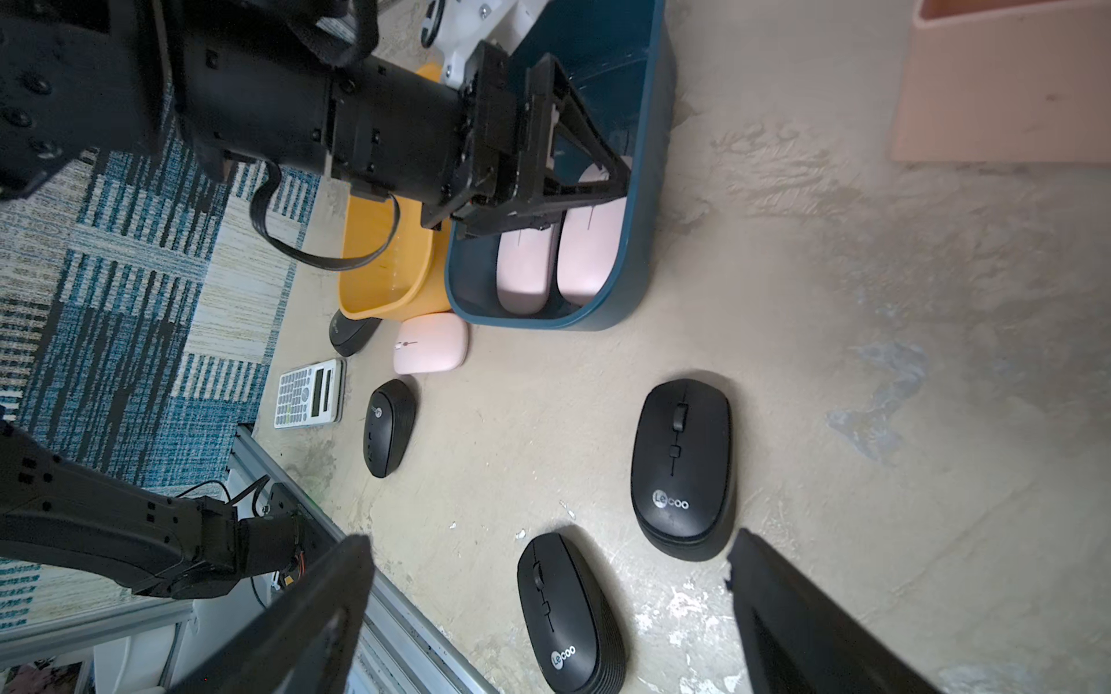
Is the white logo at (x=661, y=499) or the blue storage box the nearer one?
white logo
I'd like the distance from the camera to the black oval mouse at (x=391, y=410). Give it in metres. Just the number.
0.401
What's the minimum gripper opening that fits around the black oval mouse at (x=391, y=410) in metres? Just the number.
0.051
